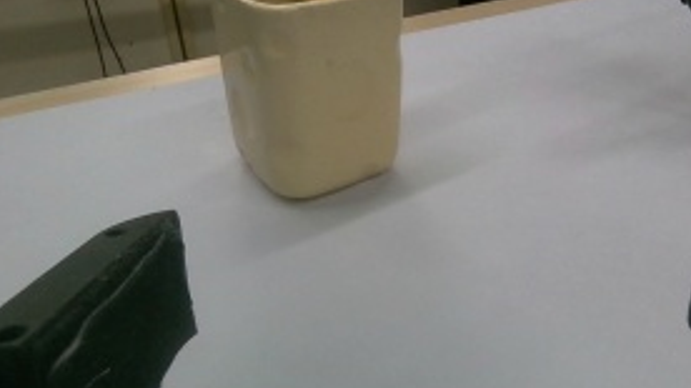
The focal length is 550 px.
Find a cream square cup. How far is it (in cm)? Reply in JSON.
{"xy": [309, 51], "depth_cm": 25.0}
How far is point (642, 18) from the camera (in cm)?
58.4
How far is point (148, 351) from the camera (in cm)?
7.8
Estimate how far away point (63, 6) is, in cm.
125.9
